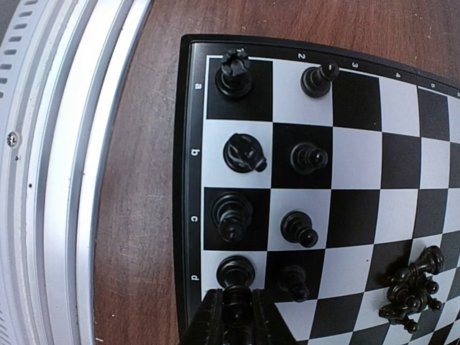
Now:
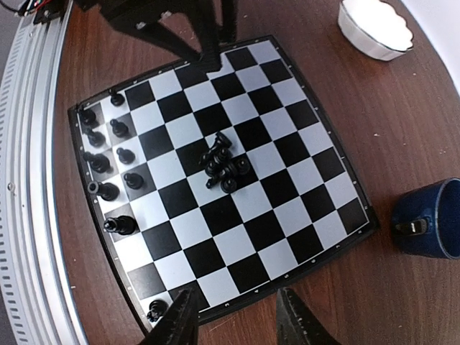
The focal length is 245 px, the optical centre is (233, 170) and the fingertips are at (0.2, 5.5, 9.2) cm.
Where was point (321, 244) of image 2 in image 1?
out of view
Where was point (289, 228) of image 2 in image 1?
out of view
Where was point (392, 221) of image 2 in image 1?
out of view
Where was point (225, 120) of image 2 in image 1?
[441, 222]
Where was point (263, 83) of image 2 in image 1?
out of view
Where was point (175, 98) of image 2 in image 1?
[407, 146]
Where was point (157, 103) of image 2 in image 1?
[382, 140]
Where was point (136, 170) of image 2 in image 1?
[302, 258]
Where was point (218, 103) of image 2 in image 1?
[446, 190]
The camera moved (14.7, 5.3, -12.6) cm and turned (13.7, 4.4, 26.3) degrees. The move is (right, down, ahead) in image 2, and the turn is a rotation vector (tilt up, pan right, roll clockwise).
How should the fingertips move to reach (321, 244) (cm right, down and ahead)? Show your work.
In image 1: out of view, so can't triangulate
Estimated depth ≈ 23.3 cm
Right of the camera ≈ 9.0 cm
Down from the camera ≈ 7.6 cm
Offset = (right, down, depth) - fingertips = (9.0, 7.6, 23.3) - (0.2, 5.5, 9.2) = (8.8, 2.1, 14.1) cm
Between the fingers? no
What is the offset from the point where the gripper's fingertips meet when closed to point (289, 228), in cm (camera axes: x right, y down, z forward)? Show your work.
In image 1: out of view, so can't triangulate
Estimated depth ≈ 23.4 cm
Right of the camera ≈ 5.5 cm
Down from the camera ≈ 5.8 cm
Offset = (right, down, depth) - fingertips = (5.5, 5.8, 23.4) - (0.2, 5.5, 9.2) = (5.3, 0.3, 14.2) cm
Between the fingers? no
